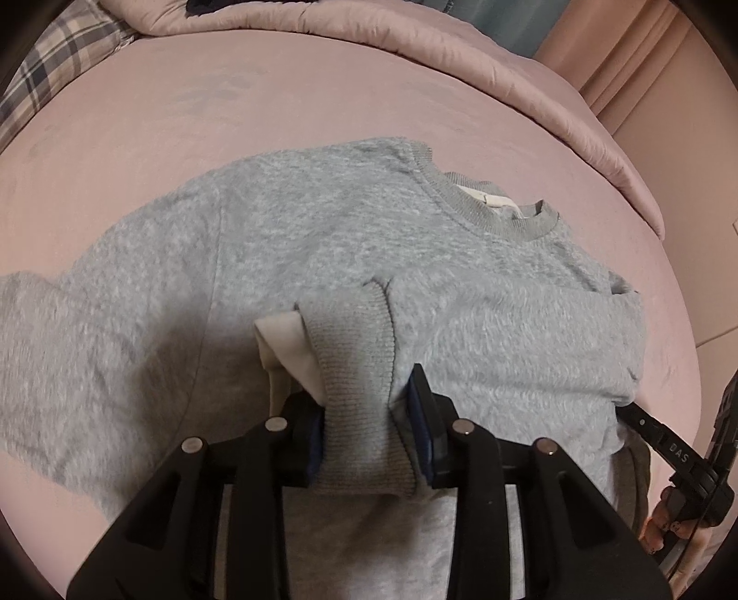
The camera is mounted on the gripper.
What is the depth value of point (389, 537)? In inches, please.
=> approximately 3 inches
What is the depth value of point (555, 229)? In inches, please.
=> approximately 8 inches
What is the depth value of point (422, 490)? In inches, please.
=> approximately 4 inches
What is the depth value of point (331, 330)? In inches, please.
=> approximately 4 inches
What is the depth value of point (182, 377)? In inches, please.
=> approximately 4 inches
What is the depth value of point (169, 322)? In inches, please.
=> approximately 4 inches
